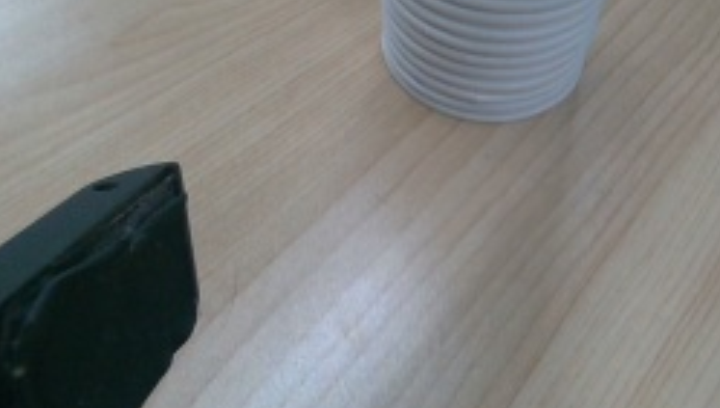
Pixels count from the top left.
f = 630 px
In the real scene, the spot at (432, 215) and the spot at (464, 308) are separated by 3.1 centimetres, point to point.
From the spot at (712, 264) to the spot at (519, 316) it is 6.2 centimetres.
The 3D distance between the spot at (305, 264) and the spot at (82, 160) comes to 8.0 centimetres.
